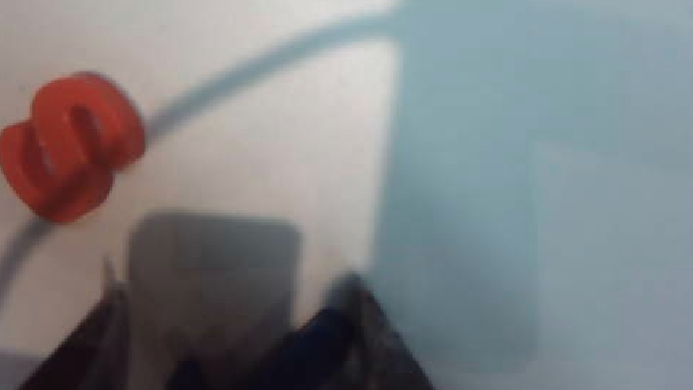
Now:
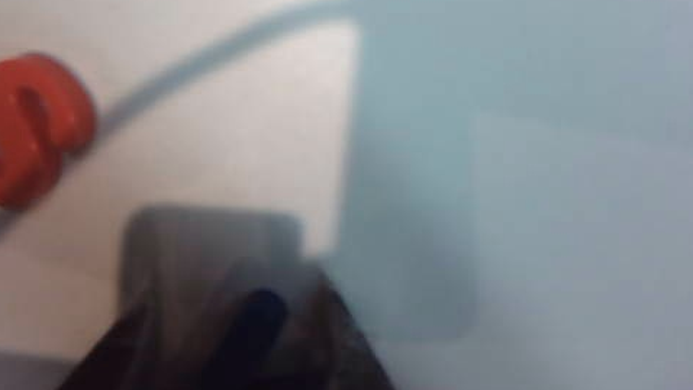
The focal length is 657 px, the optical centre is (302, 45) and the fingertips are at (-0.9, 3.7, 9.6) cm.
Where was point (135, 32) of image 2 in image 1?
[182, 52]
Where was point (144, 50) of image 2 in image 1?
[187, 64]
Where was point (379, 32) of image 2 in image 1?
[419, 52]
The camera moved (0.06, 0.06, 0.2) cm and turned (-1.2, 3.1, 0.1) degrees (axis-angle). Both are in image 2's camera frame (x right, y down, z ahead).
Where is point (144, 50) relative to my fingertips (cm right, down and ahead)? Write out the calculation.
Match in image 1: (187, 64)
Lens distortion: small
Corrected for the turn = (187, 64) rotated by (1.2, -3.1, -0.1) degrees = (150, 51)
Disparity in x = 150 - 144 = 6 px, too small to triangulate
Estimated depth ~ 10.4 cm
Right of the camera = (x - centre x) * depth / focal length = (144 - 302) * 10.4 / 657 = -2.5 cm
Down from the camera = (y - centre y) * depth / focal length = (50 - 45) * 10.4 / 657 = 0.1 cm
From the fingertips = (right, down, depth) - fingertips = (-2.5, 0.1, 10.4) - (-0.9, 3.7, 9.6) = (-1.6, -3.6, 0.8) cm
Between the fingers? no
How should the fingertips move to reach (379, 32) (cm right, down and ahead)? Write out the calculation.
Match in image 1: (419, 52)
Lens distortion: small
Corrected for the turn = (419, 52) rotated by (1.2, -3.1, -0.1) degrees = (383, 38)
Disparity in y = 38 - 32 = 6 px, too small to triangulate
Estimated depth ~ 9.7 cm
Right of the camera = (x - centre x) * depth / focal length = (379 - 302) * 9.7 / 657 = 1.1 cm
Down from the camera = (y - centre y) * depth / focal length = (32 - 45) * 9.7 / 657 = -0.2 cm
From the fingertips = (right, down, depth) - fingertips = (1.1, -0.2, 9.7) - (-0.9, 3.7, 9.6) = (2.0, -3.9, 0.1) cm
Between the fingers? no
